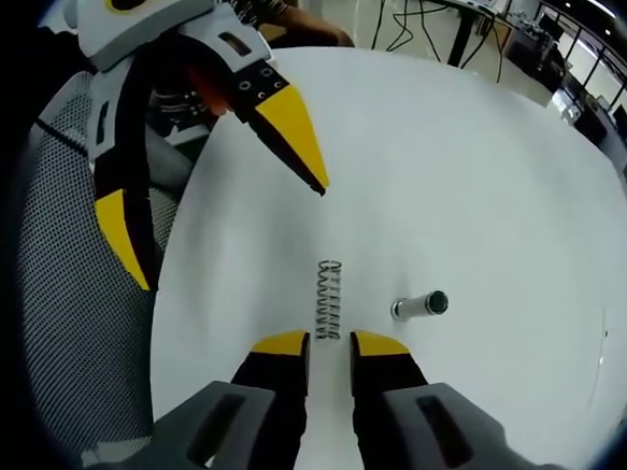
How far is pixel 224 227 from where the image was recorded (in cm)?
17.8

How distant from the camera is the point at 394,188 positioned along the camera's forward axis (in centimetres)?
18.1

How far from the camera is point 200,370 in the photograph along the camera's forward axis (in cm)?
13.4

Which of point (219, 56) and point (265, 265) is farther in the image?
point (265, 265)

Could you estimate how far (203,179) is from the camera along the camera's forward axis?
200 millimetres

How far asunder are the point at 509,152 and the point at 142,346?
47.0 cm

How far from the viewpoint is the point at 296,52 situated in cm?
29.7

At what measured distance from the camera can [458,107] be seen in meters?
0.23

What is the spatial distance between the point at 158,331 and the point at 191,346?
0.04 meters

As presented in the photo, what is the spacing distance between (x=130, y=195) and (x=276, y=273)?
111mm

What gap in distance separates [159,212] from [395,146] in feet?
0.78

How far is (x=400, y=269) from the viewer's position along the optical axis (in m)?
0.15

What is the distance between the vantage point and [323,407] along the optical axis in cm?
12.1

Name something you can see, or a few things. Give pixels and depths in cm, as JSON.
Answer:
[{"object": "loose spring", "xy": [328, 296], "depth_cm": 15.1}]

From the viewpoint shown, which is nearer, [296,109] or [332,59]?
[296,109]

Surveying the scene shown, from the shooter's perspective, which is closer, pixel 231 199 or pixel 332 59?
pixel 231 199

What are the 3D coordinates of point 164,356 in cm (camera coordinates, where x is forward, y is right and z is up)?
(13.8, -12.5, -10.0)

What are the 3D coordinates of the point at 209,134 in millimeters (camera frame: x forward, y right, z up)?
(228, -123, 117)
